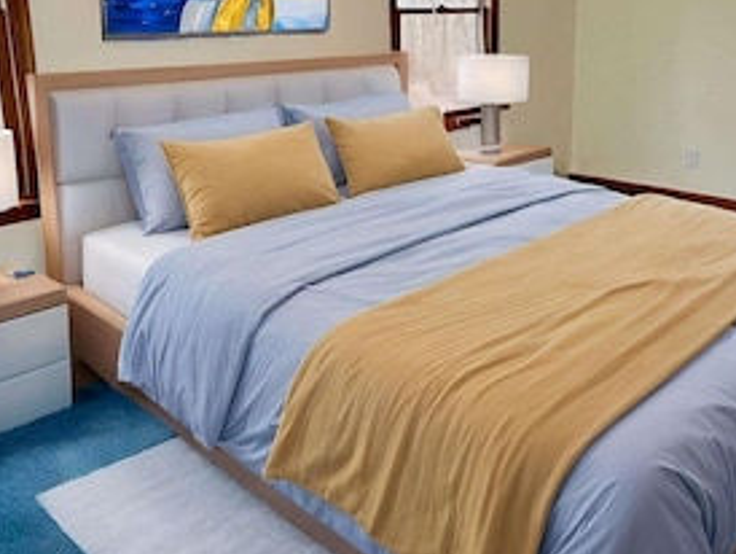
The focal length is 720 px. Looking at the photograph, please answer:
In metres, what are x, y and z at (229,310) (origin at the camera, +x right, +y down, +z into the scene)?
(-0.38, 0.07, 2.13)

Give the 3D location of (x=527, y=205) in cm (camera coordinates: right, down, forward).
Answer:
(67, -31, 291)

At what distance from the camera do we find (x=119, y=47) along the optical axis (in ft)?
9.96

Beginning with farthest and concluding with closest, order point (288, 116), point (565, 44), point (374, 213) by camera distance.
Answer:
point (565, 44), point (288, 116), point (374, 213)

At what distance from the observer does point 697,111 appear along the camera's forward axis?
4.84 m

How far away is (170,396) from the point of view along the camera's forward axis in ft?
7.75

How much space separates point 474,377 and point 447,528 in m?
0.30

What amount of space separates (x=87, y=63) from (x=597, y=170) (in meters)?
3.98

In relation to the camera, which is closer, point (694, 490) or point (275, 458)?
point (694, 490)

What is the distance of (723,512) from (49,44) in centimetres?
277

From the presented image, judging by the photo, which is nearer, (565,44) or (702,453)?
(702,453)

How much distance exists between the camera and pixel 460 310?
6.44 ft

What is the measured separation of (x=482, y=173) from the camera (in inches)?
133

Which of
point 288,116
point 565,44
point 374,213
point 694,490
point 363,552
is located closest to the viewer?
point 694,490

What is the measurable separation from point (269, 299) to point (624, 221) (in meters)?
1.40

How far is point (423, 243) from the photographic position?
249 centimetres

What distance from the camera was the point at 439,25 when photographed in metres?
4.30

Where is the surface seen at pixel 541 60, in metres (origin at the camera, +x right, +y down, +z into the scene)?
(1.30, -1.62, 5.05)

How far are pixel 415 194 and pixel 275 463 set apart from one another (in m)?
1.43

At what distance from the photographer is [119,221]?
305cm

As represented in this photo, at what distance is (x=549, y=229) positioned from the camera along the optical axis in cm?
265

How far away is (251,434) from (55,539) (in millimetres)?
670

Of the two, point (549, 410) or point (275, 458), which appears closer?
point (549, 410)
